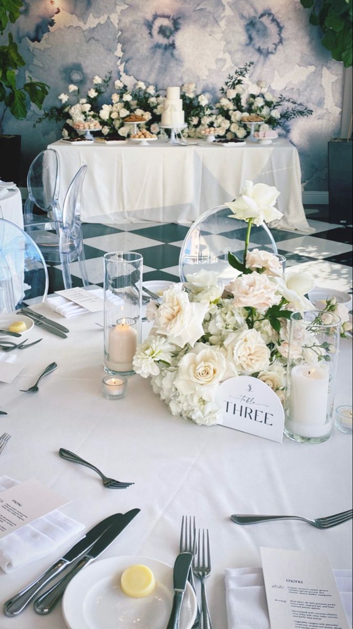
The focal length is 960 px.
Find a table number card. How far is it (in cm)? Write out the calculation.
Position in the image: (251, 408)
Endpoints: (220, 384), (282, 432)
Size in pixels = sqrt((282 - 220)^2 + (432 - 384)^2) = 78 px
Actual size: about 12.9 cm
Distance = focal length * actual size / size in pixels = 960 * 12.9 / 78 = 158.8 cm
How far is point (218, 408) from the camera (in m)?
1.59
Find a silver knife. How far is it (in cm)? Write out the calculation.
Position in the image: (57, 567)
Endpoints: (5, 614), (120, 513)
Size in pixels = sqrt((120 - 5)^2 + (614 - 513)^2) = 153 px
Actual size: about 20.6 cm
Distance = focal length * actual size / size in pixels = 960 * 20.6 / 153 = 129.3 cm
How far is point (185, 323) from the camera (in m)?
1.56
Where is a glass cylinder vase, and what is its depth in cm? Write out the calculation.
Position in the image: (311, 375)
Endpoints: (307, 442), (316, 310)
Size in pixels = sqrt((316 - 307)^2 + (442 - 310)^2) = 132 px
Actual size: about 20.8 cm
Distance = focal length * actual size / size in pixels = 960 * 20.8 / 132 = 151.3 cm
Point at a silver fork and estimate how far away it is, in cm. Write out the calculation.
Position in the image: (104, 478)
Endpoints: (59, 449), (126, 488)
Size in pixels = sqrt((126 - 59)^2 + (488 - 449)^2) = 78 px
Actual size: about 12.1 cm
Distance = focal length * actual size / size in pixels = 960 * 12.1 / 78 = 148.9 cm
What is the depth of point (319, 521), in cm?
136.9
